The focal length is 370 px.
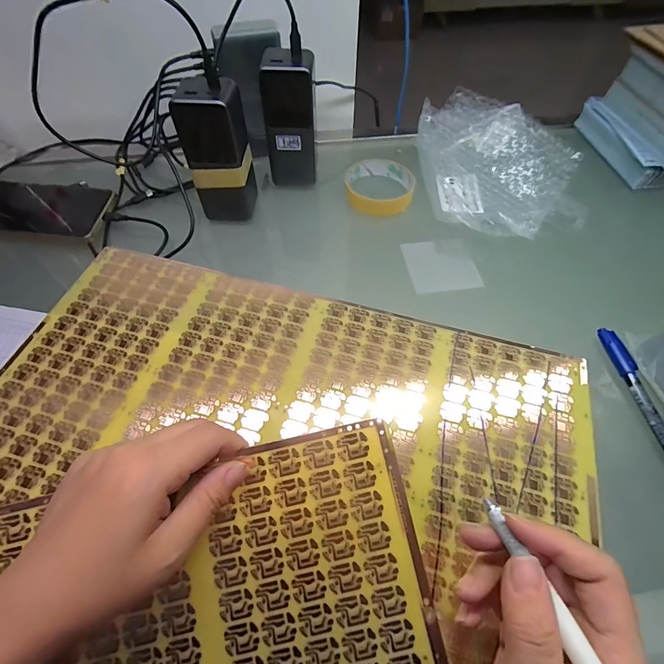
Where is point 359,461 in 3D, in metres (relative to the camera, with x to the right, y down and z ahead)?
(0.016, 0.077, 0.221)

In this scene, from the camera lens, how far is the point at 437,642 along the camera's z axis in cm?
20.2

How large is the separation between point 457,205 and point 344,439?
0.294m

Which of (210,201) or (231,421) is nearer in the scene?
(231,421)

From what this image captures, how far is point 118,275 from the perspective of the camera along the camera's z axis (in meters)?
0.363

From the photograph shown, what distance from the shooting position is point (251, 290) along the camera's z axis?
0.356 m

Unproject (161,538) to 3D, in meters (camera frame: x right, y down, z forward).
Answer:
(-0.083, 0.101, 0.182)

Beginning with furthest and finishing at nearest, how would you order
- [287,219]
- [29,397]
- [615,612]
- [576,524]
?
[287,219] > [29,397] > [576,524] > [615,612]

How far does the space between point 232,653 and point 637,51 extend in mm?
699

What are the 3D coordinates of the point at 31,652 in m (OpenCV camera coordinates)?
(-0.127, 0.136, 0.157)

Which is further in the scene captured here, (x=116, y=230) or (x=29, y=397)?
(x=116, y=230)

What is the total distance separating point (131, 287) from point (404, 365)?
0.266m

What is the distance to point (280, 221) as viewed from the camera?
0.511 meters

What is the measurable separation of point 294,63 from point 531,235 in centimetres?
29.8

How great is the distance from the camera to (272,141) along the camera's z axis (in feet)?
1.351

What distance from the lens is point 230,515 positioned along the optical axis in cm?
21.6

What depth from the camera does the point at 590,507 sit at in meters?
0.261

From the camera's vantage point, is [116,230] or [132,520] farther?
[116,230]

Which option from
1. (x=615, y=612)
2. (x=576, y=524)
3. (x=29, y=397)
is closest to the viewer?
(x=615, y=612)

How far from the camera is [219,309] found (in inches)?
13.56

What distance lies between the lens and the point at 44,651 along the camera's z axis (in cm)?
16.0

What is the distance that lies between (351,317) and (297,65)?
25.4cm

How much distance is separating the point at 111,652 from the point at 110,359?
19.9 centimetres
